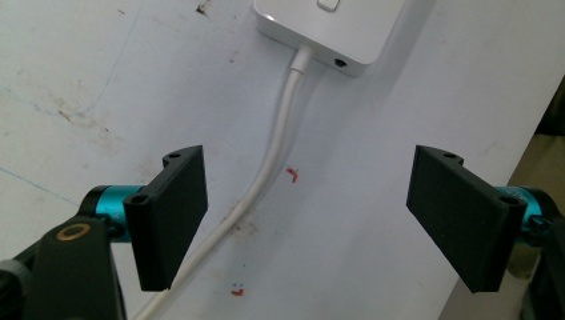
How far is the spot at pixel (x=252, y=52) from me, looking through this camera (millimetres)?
209 mm
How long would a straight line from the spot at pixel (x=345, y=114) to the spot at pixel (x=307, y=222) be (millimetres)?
84 mm
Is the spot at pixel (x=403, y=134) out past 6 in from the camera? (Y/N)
Y
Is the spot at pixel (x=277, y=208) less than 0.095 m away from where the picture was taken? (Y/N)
N
